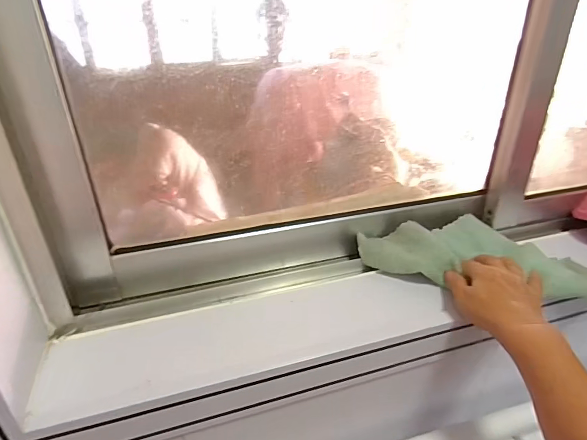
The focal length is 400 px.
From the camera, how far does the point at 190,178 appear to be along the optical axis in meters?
1.665

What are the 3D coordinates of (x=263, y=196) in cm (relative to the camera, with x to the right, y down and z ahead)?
(-5.9, -4.6, 79.7)

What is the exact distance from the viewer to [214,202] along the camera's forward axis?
1712 millimetres

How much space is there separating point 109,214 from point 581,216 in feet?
2.281

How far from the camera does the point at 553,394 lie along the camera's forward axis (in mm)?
341

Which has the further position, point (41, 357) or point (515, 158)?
point (515, 158)

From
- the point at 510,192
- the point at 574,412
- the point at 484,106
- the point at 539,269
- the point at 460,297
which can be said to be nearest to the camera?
the point at 574,412

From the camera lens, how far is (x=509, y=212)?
591mm

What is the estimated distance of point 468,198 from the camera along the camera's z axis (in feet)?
2.001

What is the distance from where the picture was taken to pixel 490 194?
593mm

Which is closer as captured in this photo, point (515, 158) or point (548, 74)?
point (548, 74)

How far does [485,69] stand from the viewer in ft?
2.712

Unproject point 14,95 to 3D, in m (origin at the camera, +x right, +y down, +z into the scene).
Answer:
(-0.267, -0.119, 0.383)

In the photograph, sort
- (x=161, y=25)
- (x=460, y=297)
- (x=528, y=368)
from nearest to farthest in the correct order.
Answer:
(x=528, y=368), (x=161, y=25), (x=460, y=297)

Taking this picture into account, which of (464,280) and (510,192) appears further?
(510,192)

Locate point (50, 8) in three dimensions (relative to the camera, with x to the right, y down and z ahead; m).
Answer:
(-0.221, -0.192, 0.364)

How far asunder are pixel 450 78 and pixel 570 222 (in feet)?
1.376

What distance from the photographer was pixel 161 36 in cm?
41.1

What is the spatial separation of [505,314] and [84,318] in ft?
1.514

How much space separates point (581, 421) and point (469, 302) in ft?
0.480

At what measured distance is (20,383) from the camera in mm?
371

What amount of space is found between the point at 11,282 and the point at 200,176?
1344mm

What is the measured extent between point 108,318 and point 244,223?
0.214 metres
